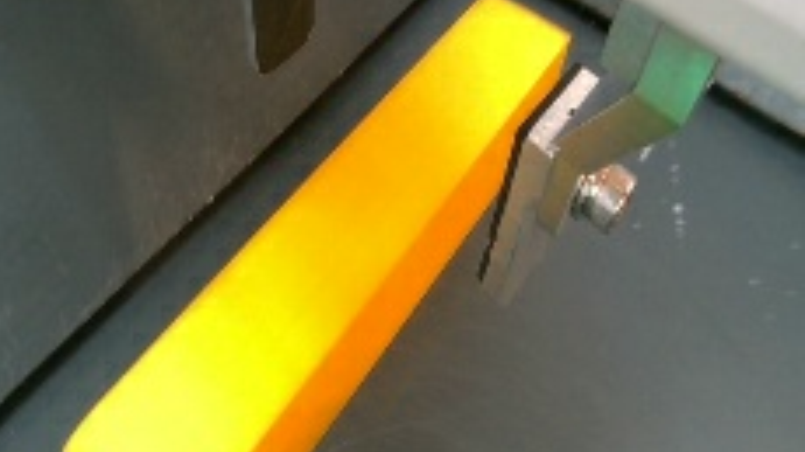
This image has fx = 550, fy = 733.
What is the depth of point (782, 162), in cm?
23.1
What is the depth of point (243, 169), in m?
0.23
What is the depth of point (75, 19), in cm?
18.0
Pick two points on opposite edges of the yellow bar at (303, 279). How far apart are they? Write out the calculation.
True size ≈ 5.4 cm
Opposite edges: (252, 242), (391, 343)
Apparent size = √((391 - 252)² + (343 - 242)²) = 172 px
